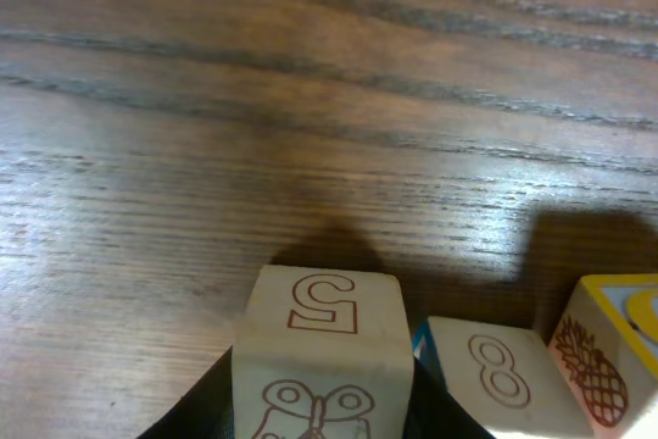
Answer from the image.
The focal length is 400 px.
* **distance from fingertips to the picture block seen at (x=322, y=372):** 2.7 cm.
